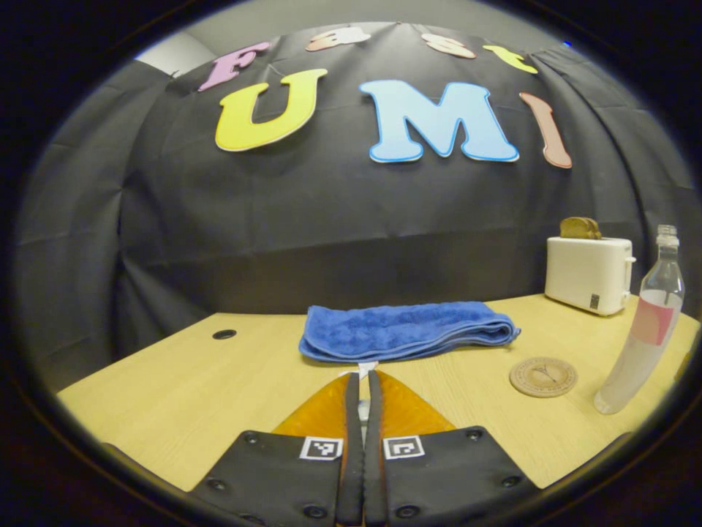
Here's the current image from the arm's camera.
Q: Tell me the distance from the viewpoint to the blue towel at (406, 330).
A: 35.9cm
Q: Tell me the distance from the viewpoint to the coaster at (542, 375).
A: 18.0cm
Q: Tell me the distance from the viewpoint to pixel (492, 167).
A: 45.0cm
Q: Tell me the distance from the viewpoint to pixel (268, 339).
A: 43.6cm
